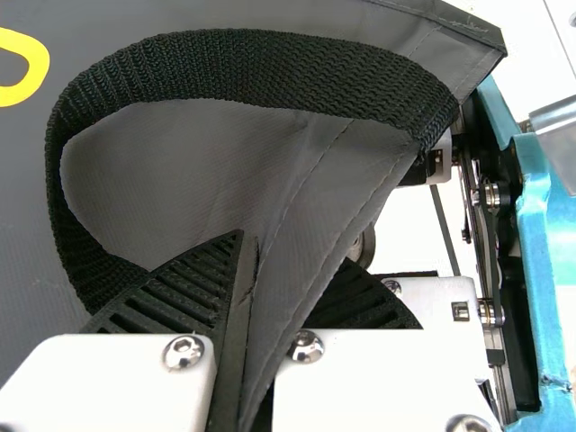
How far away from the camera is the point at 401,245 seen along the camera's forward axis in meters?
0.476
